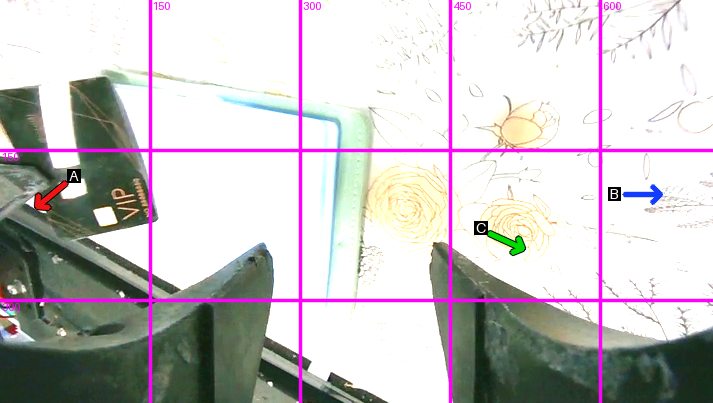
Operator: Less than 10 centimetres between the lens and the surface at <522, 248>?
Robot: No.
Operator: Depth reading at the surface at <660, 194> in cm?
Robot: Roughly 13.3 centimetres.
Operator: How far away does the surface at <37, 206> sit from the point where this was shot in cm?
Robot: Maybe 32.0 centimetres.
